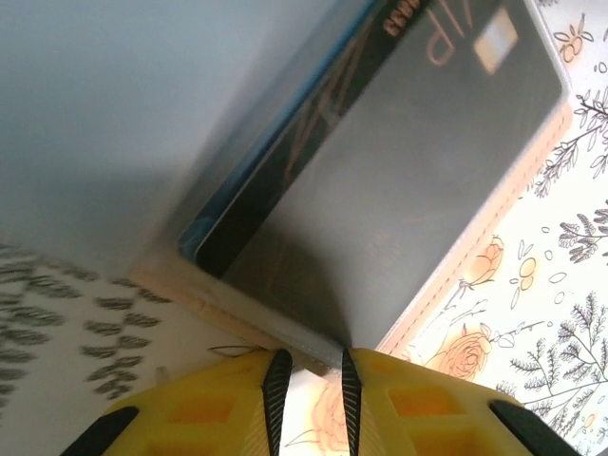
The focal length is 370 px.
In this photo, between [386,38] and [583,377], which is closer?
[386,38]

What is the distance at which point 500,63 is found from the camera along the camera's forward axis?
0.097 meters

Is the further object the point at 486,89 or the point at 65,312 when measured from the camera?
the point at 486,89

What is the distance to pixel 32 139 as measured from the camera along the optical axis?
58 mm

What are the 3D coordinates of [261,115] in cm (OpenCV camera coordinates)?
(-0.9, -2.2, 7.3)

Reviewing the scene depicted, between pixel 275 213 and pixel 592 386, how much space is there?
21.0 cm

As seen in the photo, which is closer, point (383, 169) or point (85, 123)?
point (85, 123)

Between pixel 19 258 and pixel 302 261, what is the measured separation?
0.176ft

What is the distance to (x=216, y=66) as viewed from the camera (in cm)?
6.7

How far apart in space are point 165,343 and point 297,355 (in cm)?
3.3

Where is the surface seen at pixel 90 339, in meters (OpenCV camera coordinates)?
(-0.041, 0.021, 0.070)

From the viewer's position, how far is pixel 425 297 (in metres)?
0.111

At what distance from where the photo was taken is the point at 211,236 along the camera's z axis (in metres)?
0.075

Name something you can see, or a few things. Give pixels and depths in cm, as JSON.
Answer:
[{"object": "card holder", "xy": [441, 279], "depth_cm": 11.2}, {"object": "dark card", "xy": [408, 190], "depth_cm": 9.5}]

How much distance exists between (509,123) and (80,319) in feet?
0.382

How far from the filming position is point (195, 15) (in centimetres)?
6.3

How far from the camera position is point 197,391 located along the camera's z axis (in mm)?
69

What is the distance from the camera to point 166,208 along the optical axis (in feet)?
0.229
